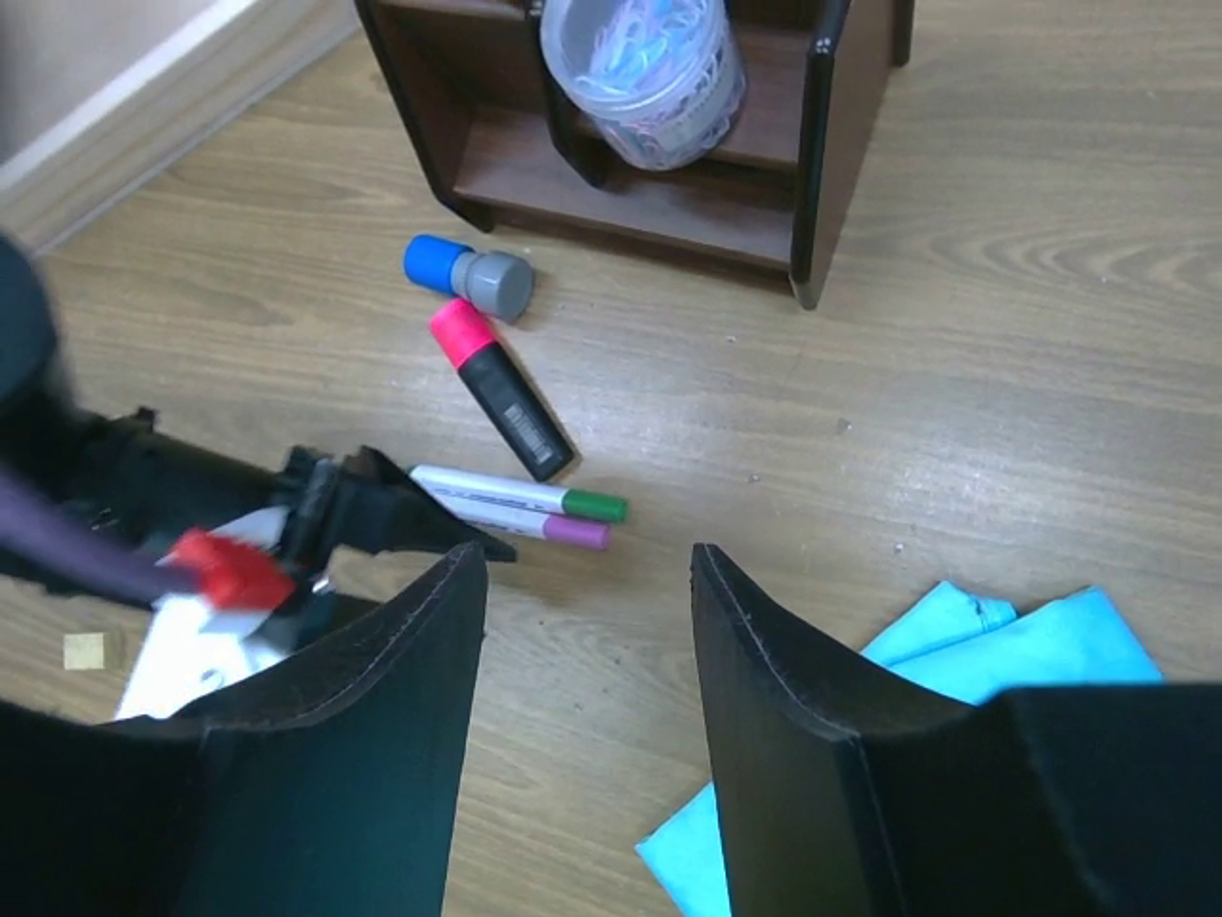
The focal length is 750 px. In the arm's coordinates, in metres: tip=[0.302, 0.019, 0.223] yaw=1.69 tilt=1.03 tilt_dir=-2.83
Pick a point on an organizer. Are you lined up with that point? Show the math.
Organizer: at (506, 151)
Where the gripper would land if lowered vertically: (745, 558)
Error right in the picture ≈ -0.098 m
Error up in the picture ≈ 0.193 m
Picture right, in the arm's axes = (cos(yaw), sin(yaw)) = (cos(1.69), sin(1.69)) = (-0.119, 0.993)
Picture up, in the arm's axes = (-sin(yaw), cos(yaw)) = (-0.993, -0.119)
Move = error right * picture right + error up * picture up = -0.098 * (-0.119, 0.993) + 0.193 * (-0.993, -0.119) = (-0.180, -0.120) m
Goal = tip + move = (0.302, 0.019) + (-0.180, -0.120) = (0.122, -0.101) m
Length of the move = sqrt((-0.180)^2 + (-0.120)^2) = 0.216 m
Lined up (within 0.02 m)? 0.216 >= 0.02, so no
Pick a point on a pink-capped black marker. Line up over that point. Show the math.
Pink-capped black marker: at (468, 342)
Where the gripper would land if lowered vertically: (745, 558)
Error right in the picture ≈ -0.134 m
Error up in the picture ≈ 0.112 m
Picture right, in the arm's axes = (cos(yaw), sin(yaw)) = (cos(1.69), sin(1.69)) = (-0.119, 0.993)
Picture up, in the arm's axes = (-sin(yaw), cos(yaw)) = (-0.993, -0.119)
Move = error right * picture right + error up * picture up = -0.134 * (-0.119, 0.993) + 0.112 * (-0.993, -0.119) = (-0.095, -0.146) m
Goal = tip + move = (0.302, 0.019) + (-0.095, -0.146) = (0.207, -0.127) m
Length of the move = sqrt((-0.095)^2 + (-0.146)^2) = 0.174 m
Lined up before the move (within 0.02 m)? 0.174 >= 0.02, so no
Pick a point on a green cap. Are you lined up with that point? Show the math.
Green cap: at (583, 505)
Where the gripper would land if lowered vertically: (745, 558)
Error right in the picture ≈ -0.075 m
Error up in the picture ≈ 0.027 m
Picture right, in the arm's axes = (cos(yaw), sin(yaw)) = (cos(1.69), sin(1.69)) = (-0.119, 0.993)
Picture up, in the arm's axes = (-sin(yaw), cos(yaw)) = (-0.993, -0.119)
Move = error right * picture right + error up * picture up = -0.075 * (-0.119, 0.993) + 0.027 * (-0.993, -0.119) = (-0.018, -0.078) m
Goal = tip + move = (0.302, 0.019) + (-0.018, -0.078) = (0.284, -0.059) m
Length of the move = sqrt((-0.018)^2 + (-0.078)^2) = 0.080 m
Lined up (within 0.02 m)? 0.080 >= 0.02, so no
